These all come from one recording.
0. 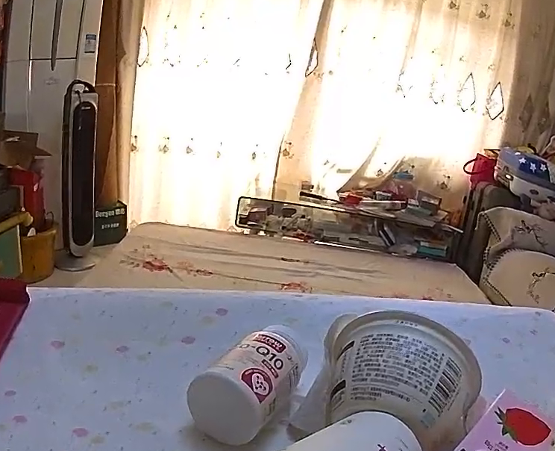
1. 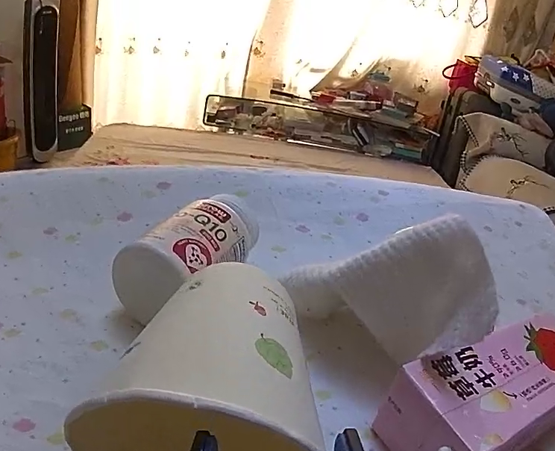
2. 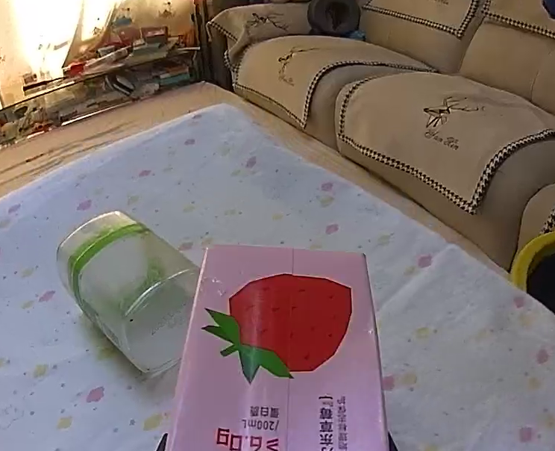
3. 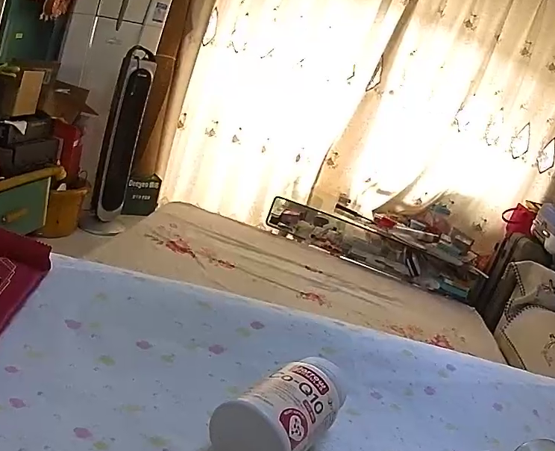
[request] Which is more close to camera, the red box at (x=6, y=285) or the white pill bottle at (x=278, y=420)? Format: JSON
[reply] {"answer": "white pill bottle"}
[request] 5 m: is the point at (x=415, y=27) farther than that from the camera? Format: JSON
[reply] {"answer": false}
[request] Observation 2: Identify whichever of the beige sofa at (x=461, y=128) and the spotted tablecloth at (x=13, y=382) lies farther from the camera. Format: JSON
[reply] {"answer": "beige sofa"}
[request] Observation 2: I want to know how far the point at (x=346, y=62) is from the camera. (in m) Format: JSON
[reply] {"answer_m": 1.59}
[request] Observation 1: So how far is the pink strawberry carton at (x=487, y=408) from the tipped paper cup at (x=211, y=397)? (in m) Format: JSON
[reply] {"answer_m": 0.12}
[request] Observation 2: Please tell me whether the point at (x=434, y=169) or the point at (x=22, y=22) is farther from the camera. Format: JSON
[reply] {"answer": "point at (x=22, y=22)"}
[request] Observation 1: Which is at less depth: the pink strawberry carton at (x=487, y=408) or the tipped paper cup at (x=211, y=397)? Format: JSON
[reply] {"answer": "tipped paper cup"}
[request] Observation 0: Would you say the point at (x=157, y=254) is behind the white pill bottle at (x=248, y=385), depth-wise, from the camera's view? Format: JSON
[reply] {"answer": true}
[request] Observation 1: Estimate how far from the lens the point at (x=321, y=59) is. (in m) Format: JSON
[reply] {"answer_m": 2.67}
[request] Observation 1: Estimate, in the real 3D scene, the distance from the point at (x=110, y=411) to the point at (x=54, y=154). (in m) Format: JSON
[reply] {"answer_m": 2.50}
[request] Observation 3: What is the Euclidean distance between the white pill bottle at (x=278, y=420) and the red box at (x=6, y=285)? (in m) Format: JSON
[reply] {"answer_m": 0.21}
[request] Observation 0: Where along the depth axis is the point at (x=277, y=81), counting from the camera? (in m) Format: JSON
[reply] {"answer_m": 2.72}
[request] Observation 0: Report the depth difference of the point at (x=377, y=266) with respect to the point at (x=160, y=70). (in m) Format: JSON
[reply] {"answer_m": -0.41}
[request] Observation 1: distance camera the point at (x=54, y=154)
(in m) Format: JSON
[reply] {"answer_m": 2.27}
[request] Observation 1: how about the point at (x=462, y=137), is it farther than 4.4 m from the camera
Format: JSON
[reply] {"answer": false}
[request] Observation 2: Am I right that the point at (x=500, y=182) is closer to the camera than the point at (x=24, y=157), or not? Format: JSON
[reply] {"answer": true}
